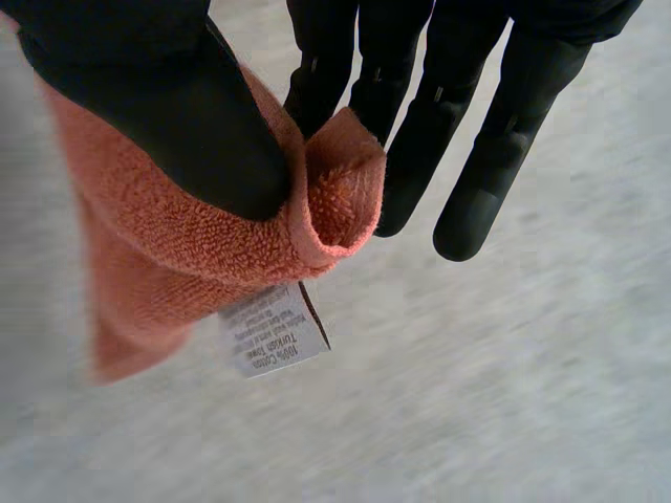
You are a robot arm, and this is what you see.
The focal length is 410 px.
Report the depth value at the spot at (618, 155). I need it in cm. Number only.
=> 71.9
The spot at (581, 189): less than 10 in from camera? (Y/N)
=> N
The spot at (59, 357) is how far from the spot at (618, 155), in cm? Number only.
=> 90.5
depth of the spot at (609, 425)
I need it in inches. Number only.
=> 27.2
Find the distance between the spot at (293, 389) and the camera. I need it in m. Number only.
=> 0.552
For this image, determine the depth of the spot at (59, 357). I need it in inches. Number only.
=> 18.9
